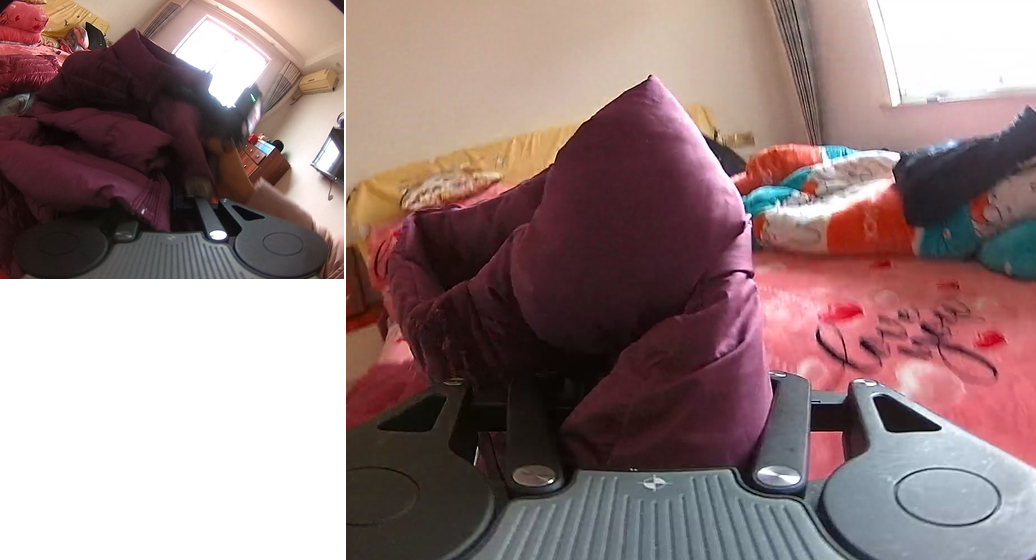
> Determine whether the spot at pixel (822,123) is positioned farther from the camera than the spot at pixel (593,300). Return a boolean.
true
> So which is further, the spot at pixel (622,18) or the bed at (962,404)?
The spot at pixel (622,18) sits farther back.
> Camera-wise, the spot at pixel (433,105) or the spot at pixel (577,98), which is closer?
The spot at pixel (433,105) is closer to the camera.
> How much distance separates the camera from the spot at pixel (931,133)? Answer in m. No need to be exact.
Roughly 1.8 metres.
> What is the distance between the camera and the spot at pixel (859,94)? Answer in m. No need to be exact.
About 2.0 metres.
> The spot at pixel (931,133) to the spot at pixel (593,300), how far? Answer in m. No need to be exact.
About 2.2 metres, straight-line.
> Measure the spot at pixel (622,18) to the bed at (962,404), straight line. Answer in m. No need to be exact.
I get 2.2 metres.
